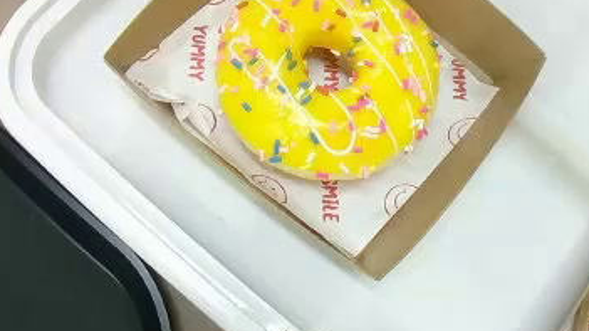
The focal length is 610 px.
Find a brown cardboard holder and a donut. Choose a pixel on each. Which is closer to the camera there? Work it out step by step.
Brown cardboard holder: pixel (469, 24), depth ≈ 26.2 cm
Donut: pixel (307, 130), depth ≈ 22.9 cm
Depths: 22.9 < 26.2
Closer: donut
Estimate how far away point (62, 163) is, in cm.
22.7
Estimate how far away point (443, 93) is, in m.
0.263
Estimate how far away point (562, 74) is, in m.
0.282
